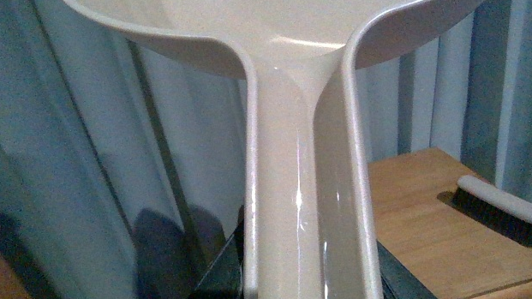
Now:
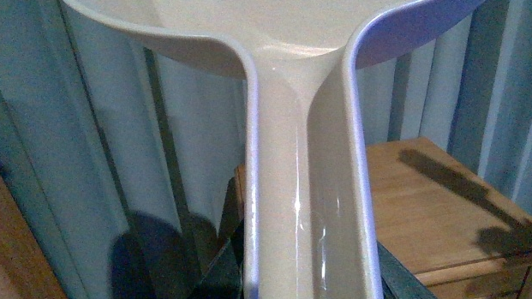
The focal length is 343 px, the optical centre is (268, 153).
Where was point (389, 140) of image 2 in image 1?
[399, 152]
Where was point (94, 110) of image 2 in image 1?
[97, 153]
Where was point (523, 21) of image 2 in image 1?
[528, 21]
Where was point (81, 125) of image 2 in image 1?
[86, 169]
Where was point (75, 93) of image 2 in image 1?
[77, 138]
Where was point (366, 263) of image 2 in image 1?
on the gripper
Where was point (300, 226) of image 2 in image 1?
moved
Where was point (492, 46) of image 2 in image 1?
[497, 50]
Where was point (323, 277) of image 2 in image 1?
moved
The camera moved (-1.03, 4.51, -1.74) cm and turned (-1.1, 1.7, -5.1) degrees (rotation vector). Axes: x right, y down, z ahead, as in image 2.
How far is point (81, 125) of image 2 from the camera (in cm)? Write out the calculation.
In image 1: (86, 169)
Lens distortion: small
Corrected for the turn = (86, 169) rotated by (1.1, -1.7, 5.1) degrees = (72, 146)
Parallax in y = 146 - 125 = 21 px
Pixels from centre = 146 - 153 = -7 px
Depth = (focal length · move down - pixels from centre · move ahead) / parallax = (343 · 4.51 - (-7) · (-1.74)) / 21 = (1546.93 - 12.18) / 21 = 1534.75 / 21 = 73.1 cm
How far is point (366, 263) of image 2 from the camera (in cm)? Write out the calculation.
In image 1: it moves with the camera, so can't triangulate
Estimated depth ≈ 6.8 cm
